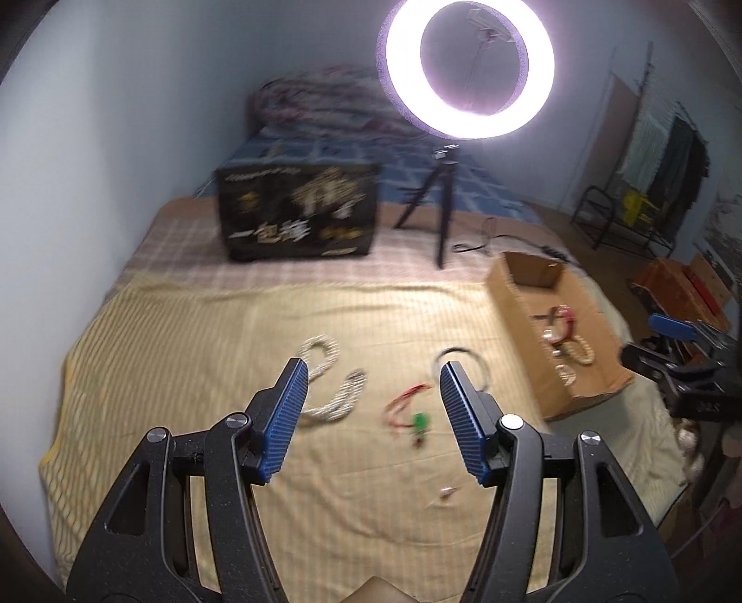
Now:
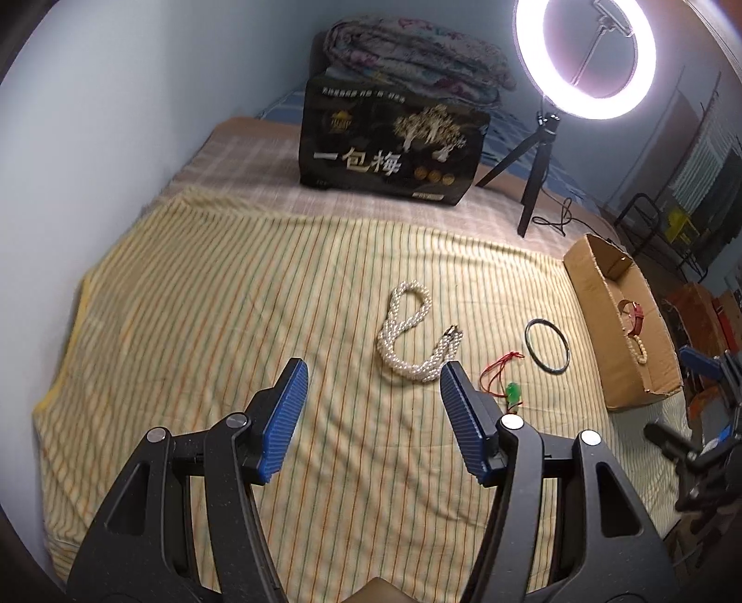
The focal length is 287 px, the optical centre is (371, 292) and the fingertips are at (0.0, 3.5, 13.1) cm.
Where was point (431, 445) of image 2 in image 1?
[341, 474]
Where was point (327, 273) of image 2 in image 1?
[247, 338]
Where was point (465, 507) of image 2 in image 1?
[382, 525]
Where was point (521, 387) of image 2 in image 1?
[429, 415]
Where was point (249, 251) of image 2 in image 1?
[187, 327]
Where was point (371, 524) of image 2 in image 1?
[297, 540]
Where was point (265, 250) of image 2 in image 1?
[199, 325]
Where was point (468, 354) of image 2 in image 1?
[373, 392]
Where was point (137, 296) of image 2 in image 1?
[108, 370]
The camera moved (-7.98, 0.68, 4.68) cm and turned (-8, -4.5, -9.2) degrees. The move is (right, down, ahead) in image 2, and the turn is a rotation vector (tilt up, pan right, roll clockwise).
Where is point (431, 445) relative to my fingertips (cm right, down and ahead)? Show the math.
In image 1: (341, 474)
Lens distortion: too large to triangulate
Depth ≈ 19.8 cm
Right of the camera ≈ 4.7 cm
Down from the camera ≈ 12.0 cm
Offset = (right, down, depth) − fingertips = (4.7, 12.0, 19.8) − (0.0, 3.5, 13.1) = (4.7, 8.5, 6.7) cm
Is that point where the fingertips would close? no
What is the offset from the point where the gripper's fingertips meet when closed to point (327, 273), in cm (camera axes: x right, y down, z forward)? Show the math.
In image 1: (247, 338)
Lens distortion: too large to triangulate
Depth ≈ 27.2 cm
Right of the camera = (x − centre x) × depth / focal length = (327 − 371) × 27.2 / 287 = -4.2 cm
Down from the camera = (y − centre y) × depth / focal length = (273 − 292) × 27.2 / 287 = -1.8 cm
Offset = (right, down, depth) − fingertips = (-4.2, -1.8, 27.2) − (0.0, 3.5, 13.1) = (-4.2, -5.3, 14.1) cm
Is that point where the fingertips would close? no
